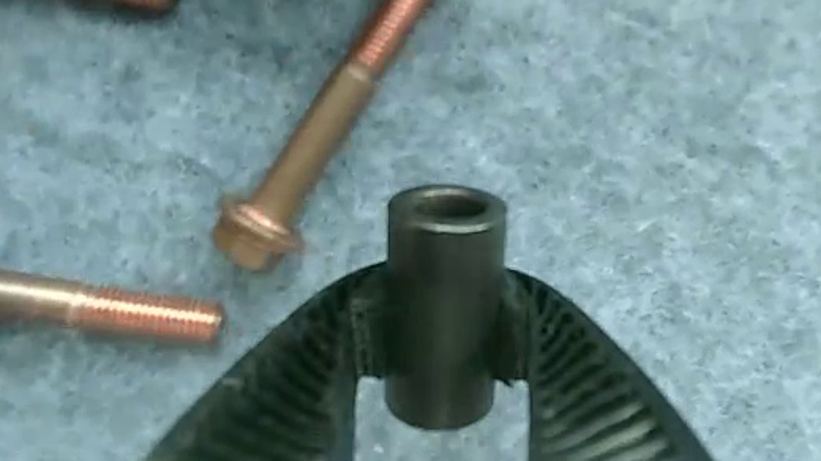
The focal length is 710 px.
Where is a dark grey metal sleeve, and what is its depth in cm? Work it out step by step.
Location: (446, 229)
Edges: (445, 187), (445, 428)
Size in pixels = 428 - 187 = 241 px
Real size ≈ 3.8 cm
Distance = focal length × real size / size in pixels = 710 × 3.8 / 241 = 11.2 cm
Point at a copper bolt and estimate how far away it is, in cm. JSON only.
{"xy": [253, 232], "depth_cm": 14.4}
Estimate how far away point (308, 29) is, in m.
0.159
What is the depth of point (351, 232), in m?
0.160
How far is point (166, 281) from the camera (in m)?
0.161
